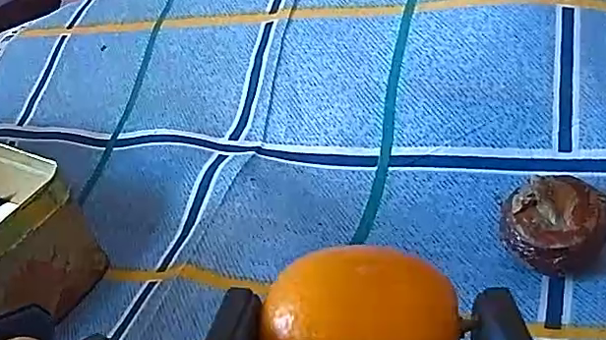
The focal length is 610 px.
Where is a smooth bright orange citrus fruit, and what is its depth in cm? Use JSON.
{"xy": [357, 334], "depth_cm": 10.1}
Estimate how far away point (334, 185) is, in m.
0.27
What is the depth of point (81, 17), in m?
0.37
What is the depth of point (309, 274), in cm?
11.1
